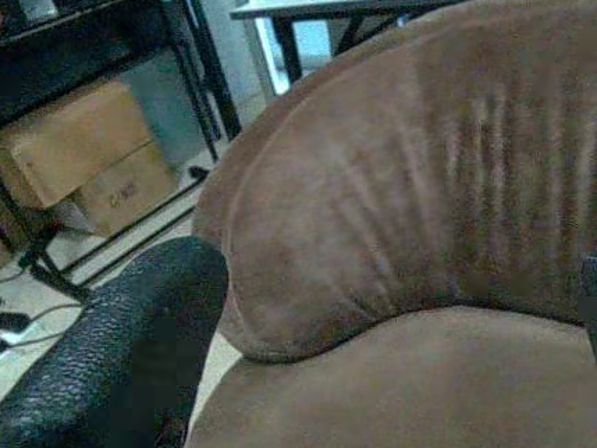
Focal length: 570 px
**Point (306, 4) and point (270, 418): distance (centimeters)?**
63.8 centimeters

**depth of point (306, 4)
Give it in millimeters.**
918 millimeters

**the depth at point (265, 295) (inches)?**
26.3 inches

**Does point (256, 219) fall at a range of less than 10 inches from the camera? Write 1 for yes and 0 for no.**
0

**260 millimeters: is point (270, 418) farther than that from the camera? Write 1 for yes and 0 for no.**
1

